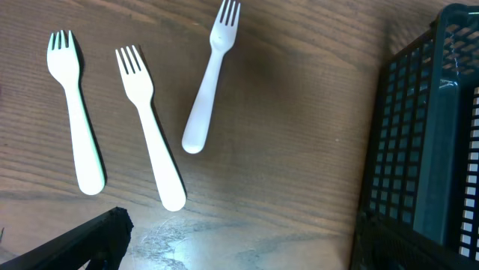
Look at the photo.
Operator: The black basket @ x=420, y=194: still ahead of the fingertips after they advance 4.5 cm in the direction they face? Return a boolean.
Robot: true
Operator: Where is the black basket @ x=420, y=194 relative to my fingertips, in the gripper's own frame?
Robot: right: 13.4 cm, down: 4.6 cm and forward: 7.1 cm
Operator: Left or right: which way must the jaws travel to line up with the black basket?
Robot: right
